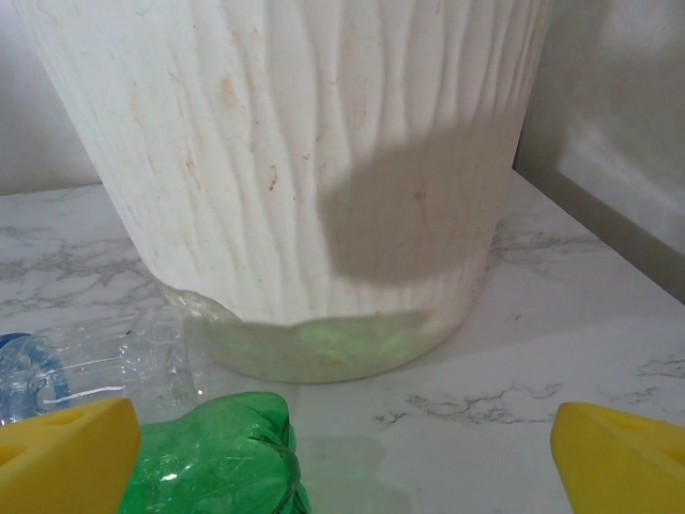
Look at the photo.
Q: Could you estimate how far the green bottle seen at (214, 456) is from the camera (millimetres)? Just the number.
A: 131
Q: Straight-line distance, the green bottle seen at (214, 456) to pixel (572, 121) (millimetres)? Just the number.
A: 437
Q: Estimate the distance from the camera to pixel (572, 121). [millimetres] Just the number.
A: 414
Q: Which sits in front relative to the camera, pixel (61, 160) or pixel (173, 93)?
A: pixel (173, 93)
Q: What distance is pixel (299, 315) from the camera at (millimetres)? Just the number.
A: 191
